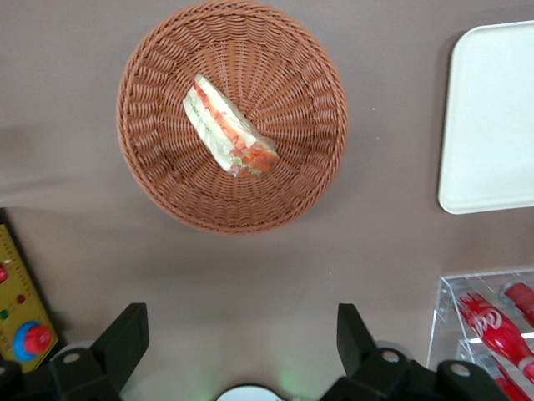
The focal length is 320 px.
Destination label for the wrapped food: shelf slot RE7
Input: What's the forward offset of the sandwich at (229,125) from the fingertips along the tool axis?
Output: about 0.218 meters
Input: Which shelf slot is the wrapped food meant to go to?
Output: Shelf slot RE7
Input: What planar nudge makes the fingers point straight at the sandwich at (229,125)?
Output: 0.030 meters to the left; 0.106 meters up
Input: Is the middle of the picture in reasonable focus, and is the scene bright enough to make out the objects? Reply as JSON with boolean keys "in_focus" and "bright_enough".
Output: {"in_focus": true, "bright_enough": true}
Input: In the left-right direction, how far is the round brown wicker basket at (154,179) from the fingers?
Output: 0.143 meters to the left
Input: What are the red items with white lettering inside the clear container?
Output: Coca-Cola bottles
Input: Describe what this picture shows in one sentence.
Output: A robot gripper is above a grey surface holding a wrapped sandwich in a round wicker basket, a white tray, a clear container of red bottles and a yellow box with buttons.
